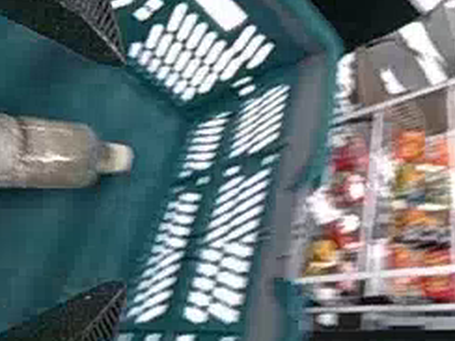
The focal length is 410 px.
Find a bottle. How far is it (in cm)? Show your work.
Position in the image: (28, 151)
Edges: (50, 120), (50, 187)
Apparent size = 187 - 120 = 67 px
Real size: about 6.2 cm
Distance = focal length * real size / apparent size = 410 * 6.2 / 67 = 37.9 cm
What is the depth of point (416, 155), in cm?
151.3
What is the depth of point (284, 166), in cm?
36.8
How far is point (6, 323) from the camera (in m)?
0.35
